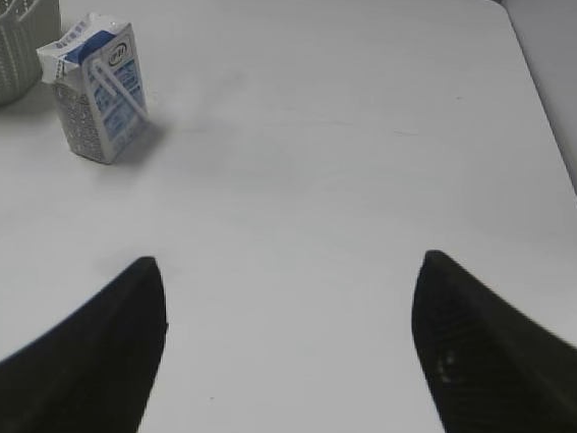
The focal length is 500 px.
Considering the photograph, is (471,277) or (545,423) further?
(471,277)

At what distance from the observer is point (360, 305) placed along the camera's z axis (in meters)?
0.377

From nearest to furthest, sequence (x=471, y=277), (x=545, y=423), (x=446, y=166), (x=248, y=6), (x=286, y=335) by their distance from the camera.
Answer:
(x=545, y=423) → (x=471, y=277) → (x=286, y=335) → (x=446, y=166) → (x=248, y=6)

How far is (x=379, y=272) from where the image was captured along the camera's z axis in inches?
15.57

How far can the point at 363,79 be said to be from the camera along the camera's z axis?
53.6cm

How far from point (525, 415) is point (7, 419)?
0.068 meters

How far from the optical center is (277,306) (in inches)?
14.59

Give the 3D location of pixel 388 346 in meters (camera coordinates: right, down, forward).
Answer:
(0.071, 0.093, 0.361)

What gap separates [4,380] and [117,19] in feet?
1.192

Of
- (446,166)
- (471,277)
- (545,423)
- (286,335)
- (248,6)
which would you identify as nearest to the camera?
(545,423)

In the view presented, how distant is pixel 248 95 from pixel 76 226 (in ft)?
0.691

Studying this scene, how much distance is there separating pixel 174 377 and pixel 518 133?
1.325 feet

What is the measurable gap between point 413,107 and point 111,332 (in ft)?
1.564

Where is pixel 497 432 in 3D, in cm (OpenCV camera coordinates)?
(3.3, 3.4, 8.2)

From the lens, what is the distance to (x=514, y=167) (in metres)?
0.480

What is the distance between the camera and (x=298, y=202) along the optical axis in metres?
0.429

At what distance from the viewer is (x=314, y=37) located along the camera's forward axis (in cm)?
57.6

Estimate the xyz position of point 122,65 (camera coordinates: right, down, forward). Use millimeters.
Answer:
(-132, -120, 395)

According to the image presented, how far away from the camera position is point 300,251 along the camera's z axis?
0.401 metres

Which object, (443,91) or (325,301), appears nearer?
(325,301)

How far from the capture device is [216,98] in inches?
19.55

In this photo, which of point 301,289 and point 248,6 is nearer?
point 301,289

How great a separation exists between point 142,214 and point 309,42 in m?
0.294
